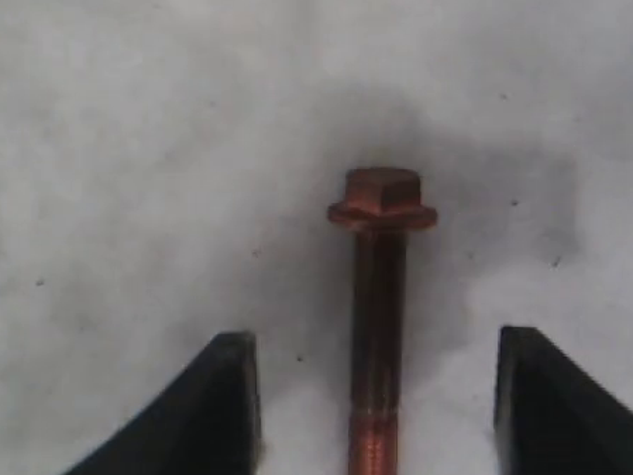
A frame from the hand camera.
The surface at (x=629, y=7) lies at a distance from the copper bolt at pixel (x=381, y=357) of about 9 cm.
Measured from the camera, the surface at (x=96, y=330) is 15 cm away.
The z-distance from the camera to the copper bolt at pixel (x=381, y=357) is 15 cm.
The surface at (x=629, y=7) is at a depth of 14 cm.
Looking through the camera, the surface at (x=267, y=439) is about 15 cm away.
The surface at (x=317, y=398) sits 15 cm from the camera.
